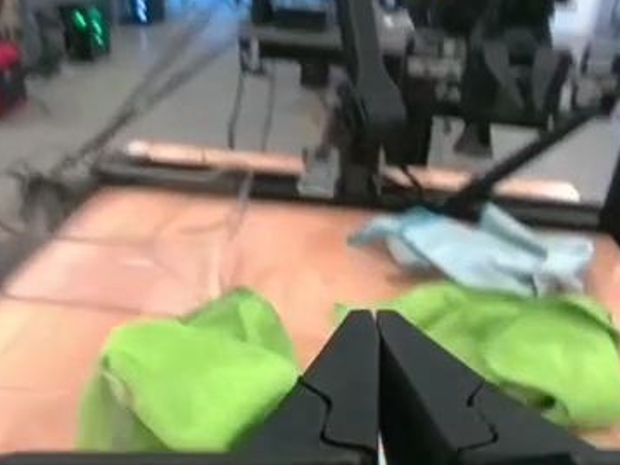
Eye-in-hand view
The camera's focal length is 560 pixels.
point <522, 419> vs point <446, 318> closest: point <522, 419>
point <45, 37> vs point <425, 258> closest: point <425, 258>
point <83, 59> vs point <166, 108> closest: point <166, 108>
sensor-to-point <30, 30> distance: 4.47 meters
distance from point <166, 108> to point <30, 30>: 1.43 meters
